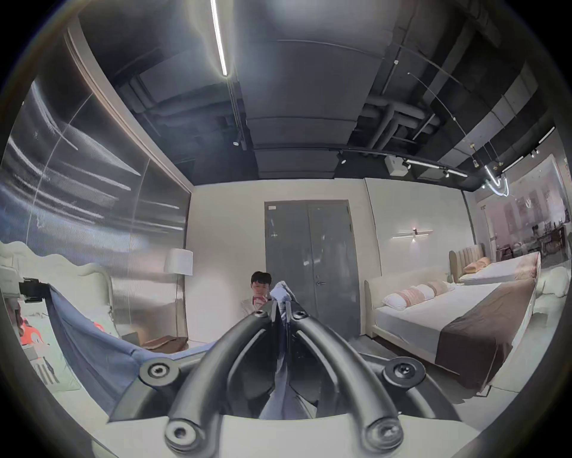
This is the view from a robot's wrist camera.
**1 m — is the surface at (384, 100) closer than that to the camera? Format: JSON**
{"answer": false}

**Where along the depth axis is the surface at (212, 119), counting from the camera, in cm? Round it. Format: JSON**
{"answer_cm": 240}

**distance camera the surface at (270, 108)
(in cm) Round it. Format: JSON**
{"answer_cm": 150}

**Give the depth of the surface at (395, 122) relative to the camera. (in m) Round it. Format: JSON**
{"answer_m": 2.25}

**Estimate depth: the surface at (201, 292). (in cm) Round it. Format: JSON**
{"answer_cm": 230}

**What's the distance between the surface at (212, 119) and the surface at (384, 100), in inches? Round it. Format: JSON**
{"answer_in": 116}

